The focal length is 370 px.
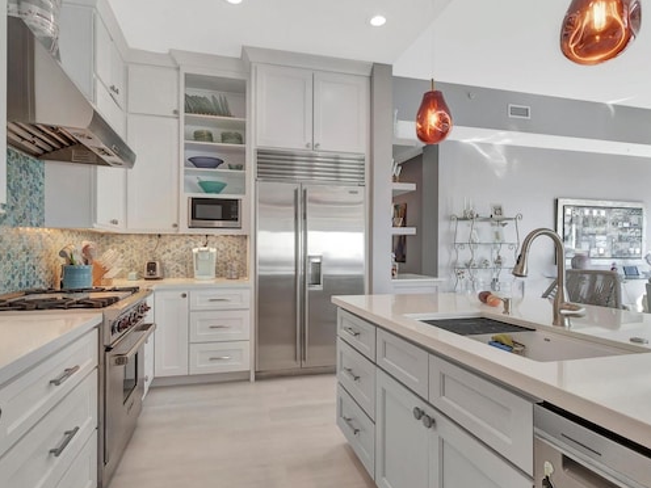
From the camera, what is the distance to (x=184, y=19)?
290 cm

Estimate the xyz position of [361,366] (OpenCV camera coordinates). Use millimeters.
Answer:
(177, 614, 1869)

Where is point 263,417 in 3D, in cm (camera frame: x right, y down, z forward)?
(-44, 123, 261)

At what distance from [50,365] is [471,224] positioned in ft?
17.3

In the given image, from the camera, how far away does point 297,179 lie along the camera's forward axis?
344 cm

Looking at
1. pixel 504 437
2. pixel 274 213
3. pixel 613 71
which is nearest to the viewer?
pixel 504 437

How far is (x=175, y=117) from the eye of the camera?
11.2 ft

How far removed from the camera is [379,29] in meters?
3.08

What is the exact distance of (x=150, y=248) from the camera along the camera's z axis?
3635mm

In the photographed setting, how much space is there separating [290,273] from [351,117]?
5.25 ft

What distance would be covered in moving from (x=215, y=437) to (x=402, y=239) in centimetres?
429

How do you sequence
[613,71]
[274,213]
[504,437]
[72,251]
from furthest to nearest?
[613,71]
[274,213]
[72,251]
[504,437]

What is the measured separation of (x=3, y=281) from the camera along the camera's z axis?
201cm

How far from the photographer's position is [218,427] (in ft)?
8.09

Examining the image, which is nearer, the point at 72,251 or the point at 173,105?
the point at 72,251

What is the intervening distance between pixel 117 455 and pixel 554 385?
2106mm

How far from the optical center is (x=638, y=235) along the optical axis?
21.2ft

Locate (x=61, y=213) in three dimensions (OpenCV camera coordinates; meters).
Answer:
(-1.80, -0.21, 2.48)

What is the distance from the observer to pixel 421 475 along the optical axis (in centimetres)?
132

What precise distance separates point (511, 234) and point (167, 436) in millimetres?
5263

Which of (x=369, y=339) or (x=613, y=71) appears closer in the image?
(x=369, y=339)

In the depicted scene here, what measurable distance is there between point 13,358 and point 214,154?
312cm
